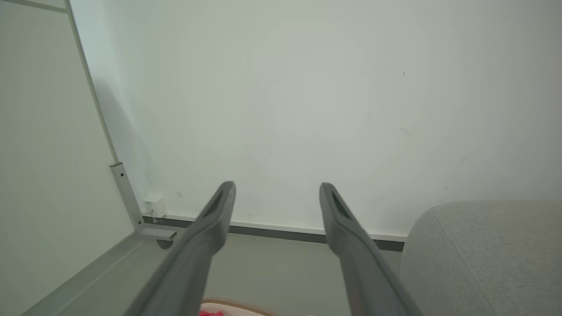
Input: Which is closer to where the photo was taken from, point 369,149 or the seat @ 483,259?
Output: The seat @ 483,259.
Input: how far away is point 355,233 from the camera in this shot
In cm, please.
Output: Roughly 7.6 centimeters.
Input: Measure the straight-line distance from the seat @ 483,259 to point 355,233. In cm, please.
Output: Roughly 36.5 centimeters.
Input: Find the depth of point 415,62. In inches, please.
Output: Roughly 21.7 inches.
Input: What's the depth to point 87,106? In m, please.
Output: Roughly 0.735 meters.
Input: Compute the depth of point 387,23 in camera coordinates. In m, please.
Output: Roughly 0.536 meters.
